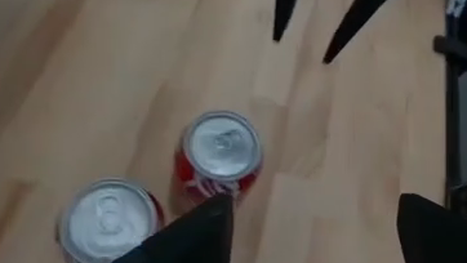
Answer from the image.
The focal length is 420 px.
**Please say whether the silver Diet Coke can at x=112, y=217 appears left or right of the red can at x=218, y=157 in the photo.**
left

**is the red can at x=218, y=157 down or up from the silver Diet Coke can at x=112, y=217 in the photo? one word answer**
up

